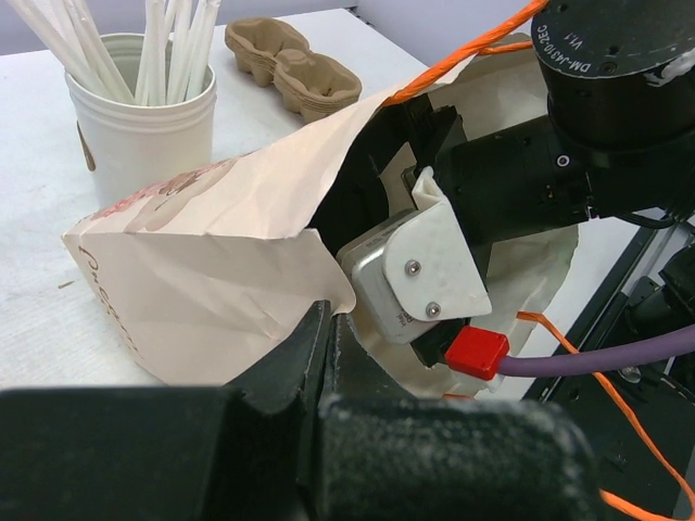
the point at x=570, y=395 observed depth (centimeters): 42.7
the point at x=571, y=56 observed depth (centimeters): 13.3
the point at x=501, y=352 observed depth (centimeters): 15.7
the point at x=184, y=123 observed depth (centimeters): 33.7
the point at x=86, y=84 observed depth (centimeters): 31.0
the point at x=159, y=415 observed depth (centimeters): 3.2
